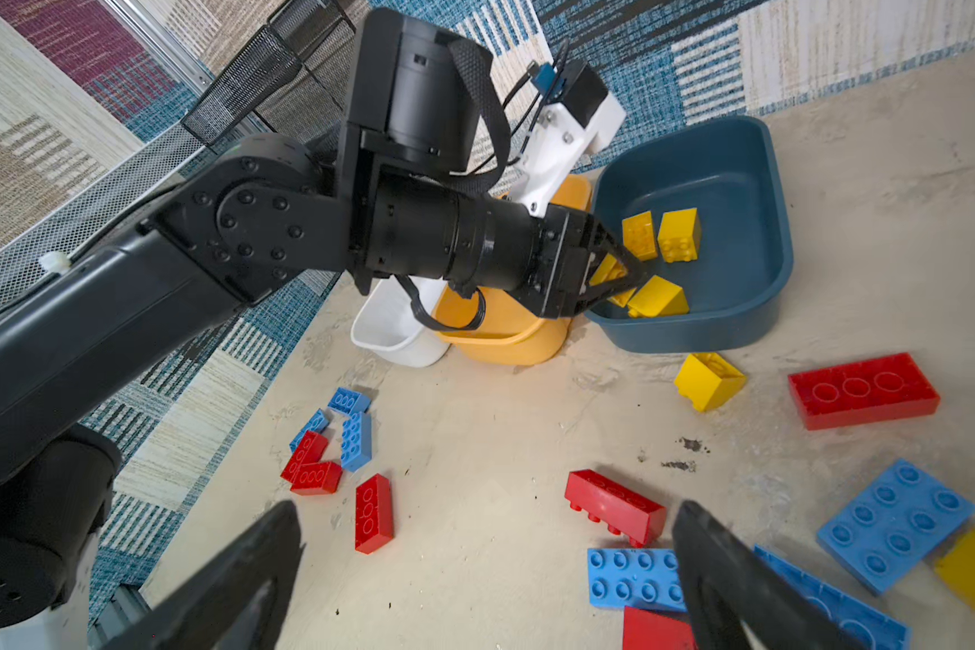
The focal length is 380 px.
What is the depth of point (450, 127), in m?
0.19
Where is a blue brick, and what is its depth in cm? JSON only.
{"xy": [907, 510], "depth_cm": 20.2}
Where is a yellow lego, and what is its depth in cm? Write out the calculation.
Pixel: (709, 381)
Opposite edges: (689, 398), (726, 361)
Size in pixels = sqrt((726 - 689)^2 + (398 - 361)^2) = 52 px
Actual size: about 4.1 cm
Depth = focal length * actual size / size in pixels = 380 * 4.1 / 52 = 30.0 cm
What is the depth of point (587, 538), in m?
0.29
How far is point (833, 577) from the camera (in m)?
0.22
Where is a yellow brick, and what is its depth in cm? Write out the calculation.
Pixel: (679, 229)
Opposite edges: (675, 210), (683, 260)
Size in pixels = sqrt((683 - 675)^2 + (260 - 210)^2) = 51 px
Actual size: about 4.9 cm
Depth = focal length * actual size / size in pixels = 380 * 4.9 / 51 = 36.5 cm
